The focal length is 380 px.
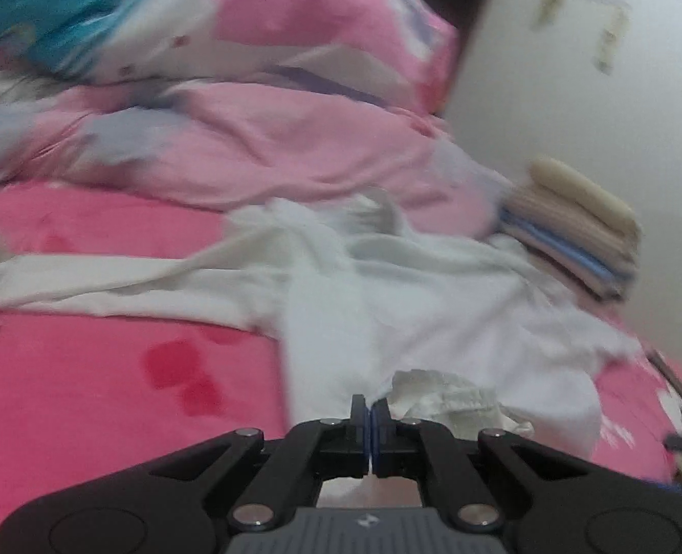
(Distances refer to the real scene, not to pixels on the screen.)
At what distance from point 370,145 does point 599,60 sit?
150.3 cm

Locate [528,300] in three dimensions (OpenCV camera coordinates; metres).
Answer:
(0.269, 0.029, 0.502)

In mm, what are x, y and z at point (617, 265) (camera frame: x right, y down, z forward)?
(497, -34, 561)

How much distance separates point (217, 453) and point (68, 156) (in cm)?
53.8

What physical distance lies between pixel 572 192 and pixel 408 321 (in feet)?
1.579

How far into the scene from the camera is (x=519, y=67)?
5.192ft

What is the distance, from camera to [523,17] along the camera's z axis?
152.4 centimetres

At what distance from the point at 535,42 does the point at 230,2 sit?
171.6 cm

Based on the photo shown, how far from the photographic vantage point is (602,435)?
0.307 m

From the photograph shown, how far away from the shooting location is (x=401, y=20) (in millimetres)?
632

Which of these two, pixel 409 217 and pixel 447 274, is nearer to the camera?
pixel 447 274

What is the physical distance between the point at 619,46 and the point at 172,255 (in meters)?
1.908

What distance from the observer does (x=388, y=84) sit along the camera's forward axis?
64.5 cm

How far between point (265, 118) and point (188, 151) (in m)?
0.138

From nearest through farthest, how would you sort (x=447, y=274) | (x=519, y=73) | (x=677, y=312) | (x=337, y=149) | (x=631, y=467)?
(x=631, y=467)
(x=447, y=274)
(x=337, y=149)
(x=677, y=312)
(x=519, y=73)

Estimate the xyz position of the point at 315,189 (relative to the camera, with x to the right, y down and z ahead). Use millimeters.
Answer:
(-36, -122, 521)

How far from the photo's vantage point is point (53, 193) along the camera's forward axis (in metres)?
0.395

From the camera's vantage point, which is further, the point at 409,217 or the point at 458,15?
the point at 458,15

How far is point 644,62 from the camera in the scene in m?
1.057

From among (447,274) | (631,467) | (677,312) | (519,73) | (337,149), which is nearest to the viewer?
(631,467)

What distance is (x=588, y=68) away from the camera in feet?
4.219

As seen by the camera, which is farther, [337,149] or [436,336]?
[337,149]

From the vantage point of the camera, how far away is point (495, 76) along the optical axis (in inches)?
67.15
